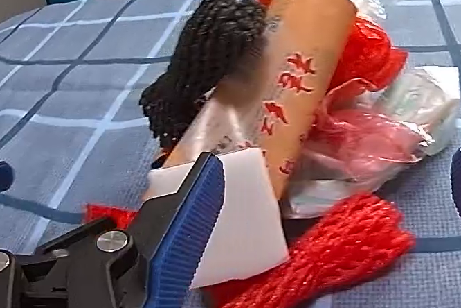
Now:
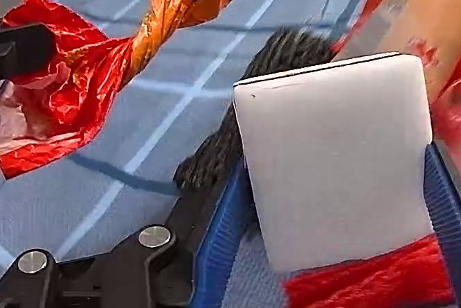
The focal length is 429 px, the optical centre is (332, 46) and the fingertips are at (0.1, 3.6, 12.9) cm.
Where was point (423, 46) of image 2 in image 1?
[299, 59]
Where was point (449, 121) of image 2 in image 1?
[332, 127]
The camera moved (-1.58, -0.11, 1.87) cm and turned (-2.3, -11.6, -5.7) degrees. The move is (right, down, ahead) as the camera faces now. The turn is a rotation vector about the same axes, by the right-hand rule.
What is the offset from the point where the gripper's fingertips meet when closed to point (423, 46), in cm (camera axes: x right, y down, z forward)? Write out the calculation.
Same point in image 1: (299, 59)
Lens distortion: small
With the camera's turn undone = (299, 59) rotated by (2.3, 11.6, 5.7) degrees = (386, 43)
Disparity in x = 386 - 423 = -37 px
Pixels from centre = 386 - 332 = 54 px
Depth = (focal length × move right - pixels from centre × move ahead) / disparity = (429 × (-1.58) - 54 × 1.87) / (-37) = (-677.82 - 100.98) / (-37) = -778.8 / (-37) = 21.0 cm
Right of the camera = (x - centre x) × depth / focal length = (423 - 332) × 21.0 / 429 = 4.5 cm
Down from the camera = (y - centre y) × depth / focal length = (46 - 46) × 21.0 / 429 = 0.0 cm
Offset = (right, down, depth) - fingertips = (4.5, 0.0, 21.0) - (0.1, 3.6, 12.9) = (4.4, -3.6, 8.1) cm
Between the fingers? no
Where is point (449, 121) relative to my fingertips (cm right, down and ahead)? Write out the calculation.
Same point in image 1: (332, 127)
Lens distortion: too large to triangulate
Depth ≈ 20.6 cm
Right of the camera ≈ 5.8 cm
Down from the camera ≈ 3.7 cm
Offset = (right, down, depth) - fingertips = (5.8, 3.7, 20.6) - (0.1, 3.6, 12.9) = (5.7, 0.1, 7.7) cm
Between the fingers? no
